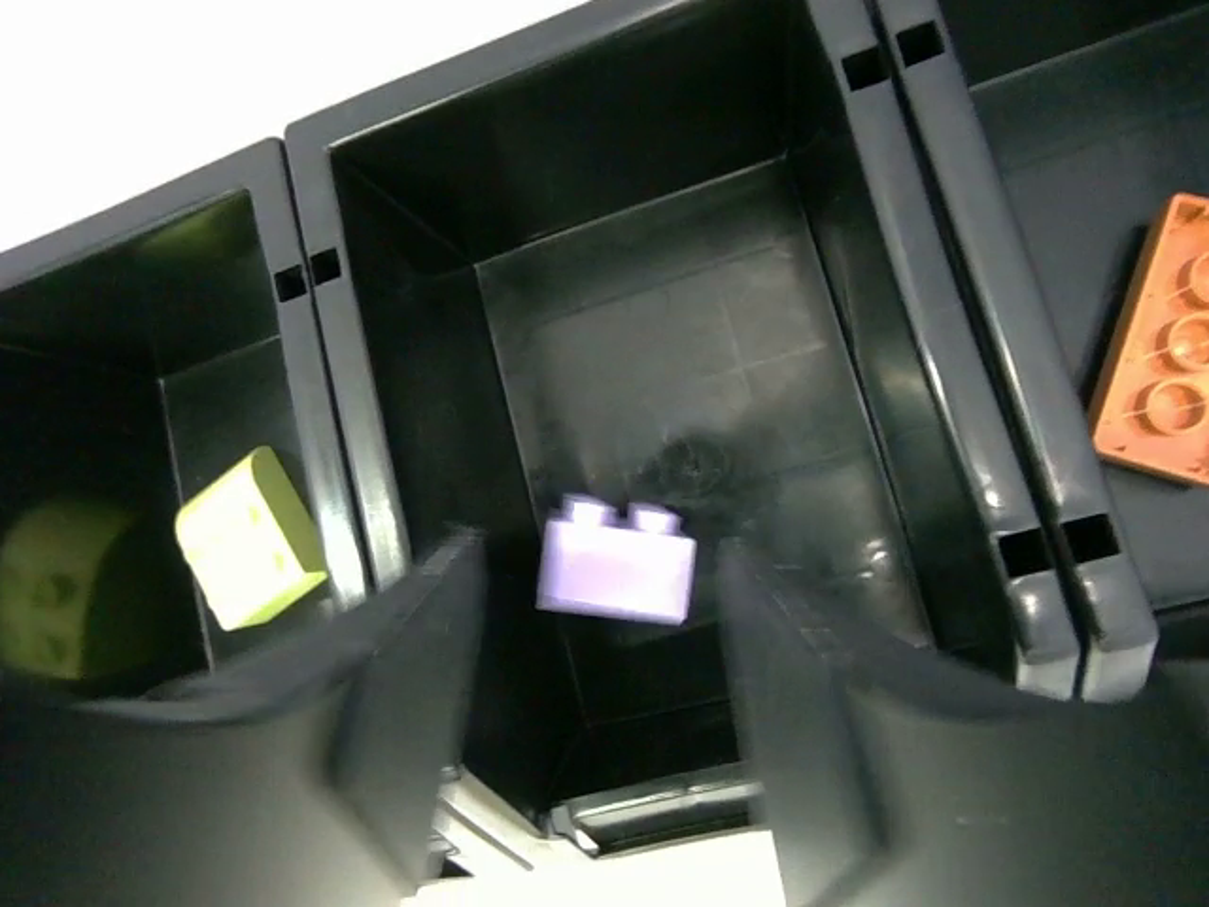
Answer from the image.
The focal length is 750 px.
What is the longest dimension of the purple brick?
36 mm
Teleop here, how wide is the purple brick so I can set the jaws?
23 mm
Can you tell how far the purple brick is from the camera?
177 mm
